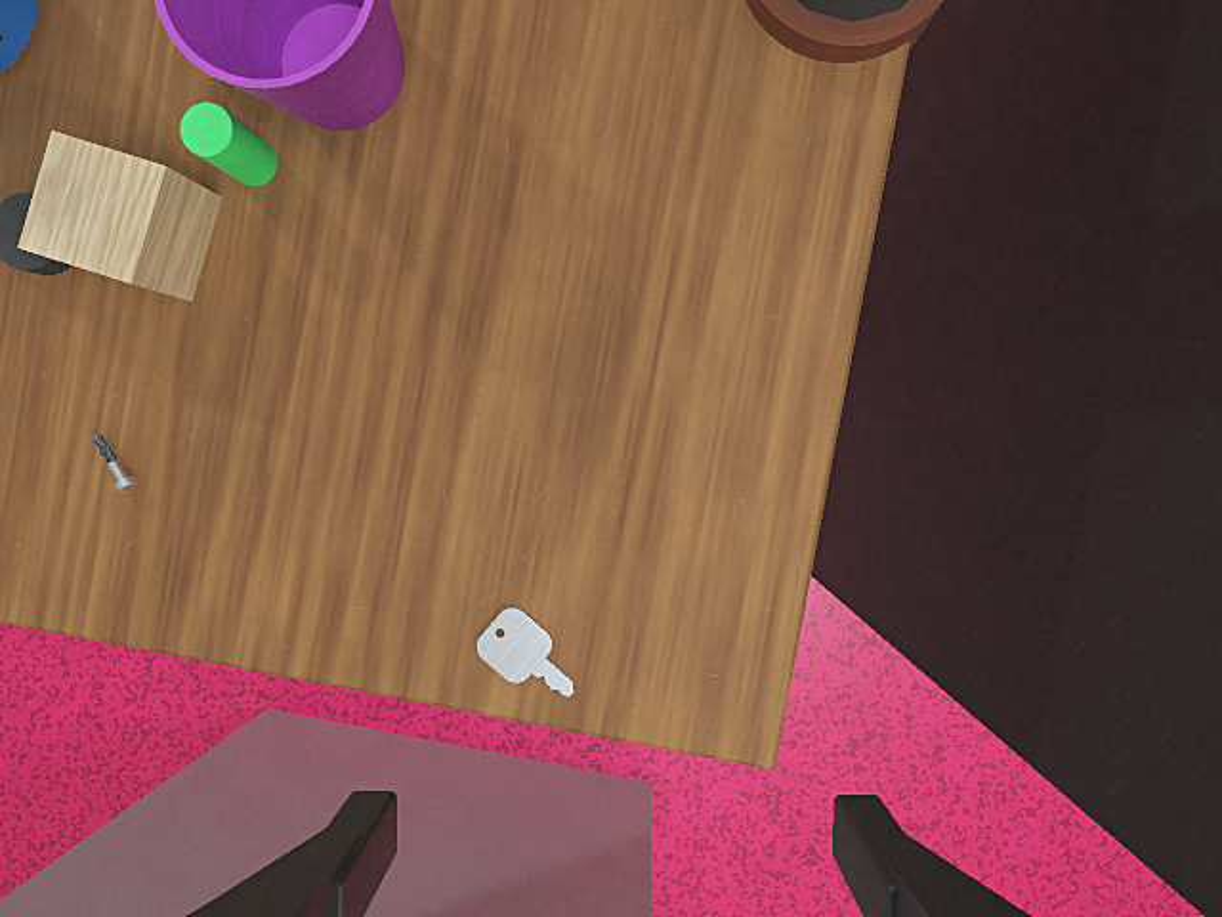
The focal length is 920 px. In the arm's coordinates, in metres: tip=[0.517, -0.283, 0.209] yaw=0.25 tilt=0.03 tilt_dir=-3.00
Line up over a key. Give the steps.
Key: pixel (522, 650)
Where the gripper would land: (635, 581)
Gap right in the picture ≈ -0.048 m
Gap up in the picture ≈ -0.030 m
Picture right, in the arm's axes = (cos(yaw), sin(yaw)) = (cos(0.25), sin(0.25)) = (0.969, 0.247)
Picture up, in the arm's axes = (-sin(yaw), cos(yaw)) = (-0.247, 0.969)
Move = gap right · picture right + gap up · picture up = -0.048 · (0.969, 0.247) + (-0.030) · (-0.247, 0.969) = (-0.039, -0.041) m
Target = tip + move = (0.517, -0.283) + (-0.039, -0.041) = (0.478, -0.324) m
Distance to move = √((-0.039)² + (-0.041)²) = 0.057 m
Already lined up (within 0.02 m)? 0.057 ≥ 0.02, so no
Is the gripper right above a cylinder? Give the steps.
Cylinder: pixel (228, 144)
Where the gripper would land: (635, 581)
Gap right in the picture ≈ -0.156 m
Gap up in the picture ≈ 0.172 m
Picture right, in the arm's axes = (cos(yaw), sin(yaw)) = (cos(0.25), sin(0.25)) = (0.969, 0.247)
Picture up, in the arm's axes = (-sin(yaw), cos(yaw)) = (-0.247, 0.969)
Move = gap right · picture right + gap up · picture up = -0.156 · (0.969, 0.247) + 0.172 · (-0.247, 0.969) = (-0.194, 0.128) m
Target = tip + move = (0.517, -0.283) + (-0.194, 0.128) = (0.323, -0.155) m
Distance to move = √((-0.194)² + 0.128²) = 0.232 m
Lined up (within 0.02 m)? 0.232 ≥ 0.02, so no
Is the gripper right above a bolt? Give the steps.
Bolt: pixel (115, 465)
Where the gripper would land: (635, 581)
Gap right in the picture ≈ -0.222 m
Gap up in the picture ≈ 0.047 m
Picture right, in the arm's axes = (cos(yaw), sin(yaw)) = (cos(0.25), sin(0.25)) = (0.969, 0.247)
Picture up, in the arm's axes = (-sin(yaw), cos(yaw)) = (-0.247, 0.969)
Move = gap right · picture right + gap up · picture up = -0.222 · (0.969, 0.247) + 0.047 · (-0.247, 0.969) = (-0.227, -0.009) m
Target = tip + move = (0.517, -0.283) + (-0.227, -0.009) = (0.290, -0.292) m
Distance to move = √((-0.227)² + (-0.009)²) = 0.227 m
Lined up (within 0.02 m)? 0.227 ≥ 0.02, so no
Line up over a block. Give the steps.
Block: pixel (121, 216)
Where the gripper would land: (635, 581)
Gap right in the picture ≈ -0.196 m
Gap up in the picture ≈ 0.144 m
Picture right, in the arm's axes = (cos(yaw), sin(yaw)) = (cos(0.25), sin(0.25)) = (0.969, 0.247)
Picture up, in the arm's axes = (-sin(yaw), cos(yaw)) = (-0.247, 0.969)
Move = gap right · picture right + gap up · picture up = -0.196 · (0.969, 0.247) + 0.144 · (-0.247, 0.969) = (-0.225, 0.091) m
Target = tip + move = (0.517, -0.283) + (-0.225, 0.091) = (0.292, -0.192) m
Distance to move = √((-0.225)² + 0.091²) = 0.243 m
Already lined up (within 0.02 m)? 0.243 ≥ 0.02, so no
